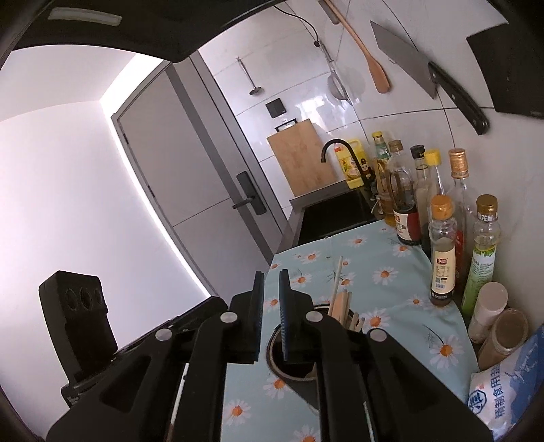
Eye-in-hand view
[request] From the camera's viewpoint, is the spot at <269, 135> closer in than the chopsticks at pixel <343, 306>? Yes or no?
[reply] no
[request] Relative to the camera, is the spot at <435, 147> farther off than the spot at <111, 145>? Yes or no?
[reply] no
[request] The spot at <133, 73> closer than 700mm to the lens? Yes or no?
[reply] no
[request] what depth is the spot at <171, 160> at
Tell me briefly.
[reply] Depth: 1264mm.
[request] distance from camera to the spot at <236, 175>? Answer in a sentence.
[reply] It's about 1220mm away.
